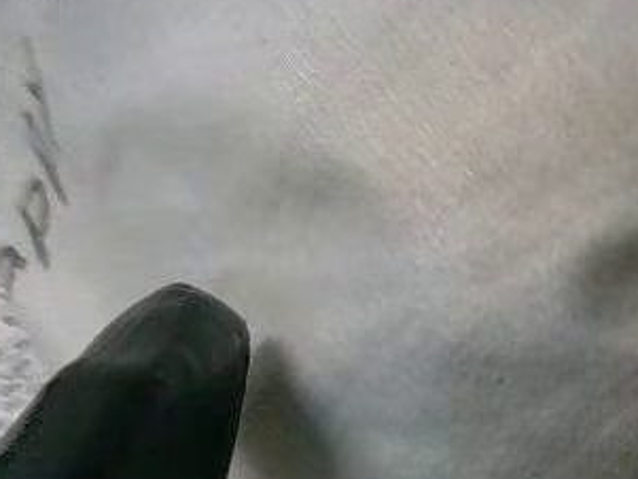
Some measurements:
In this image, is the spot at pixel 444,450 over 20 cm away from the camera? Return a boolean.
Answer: false
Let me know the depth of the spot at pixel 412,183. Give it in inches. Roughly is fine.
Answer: ~3 in
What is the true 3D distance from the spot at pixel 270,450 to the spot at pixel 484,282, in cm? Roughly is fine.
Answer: ~4 cm
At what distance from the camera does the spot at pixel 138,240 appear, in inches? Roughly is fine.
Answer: ~5 in
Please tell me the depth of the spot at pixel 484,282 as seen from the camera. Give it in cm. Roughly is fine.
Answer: ~8 cm
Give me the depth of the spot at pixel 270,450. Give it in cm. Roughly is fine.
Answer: ~11 cm
